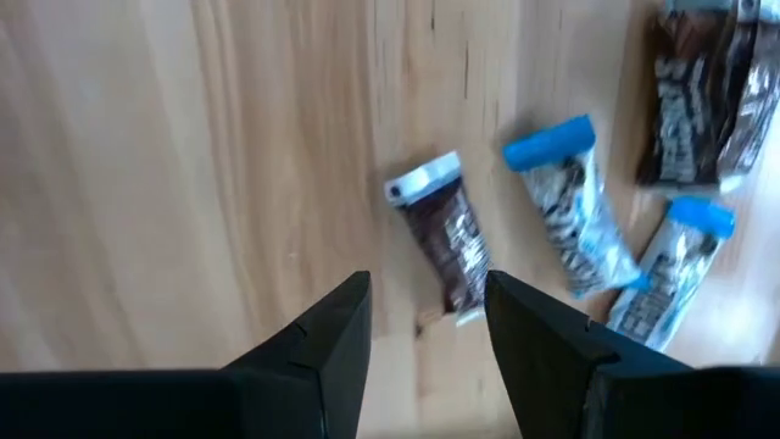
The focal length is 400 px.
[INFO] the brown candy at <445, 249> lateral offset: 1 cm right
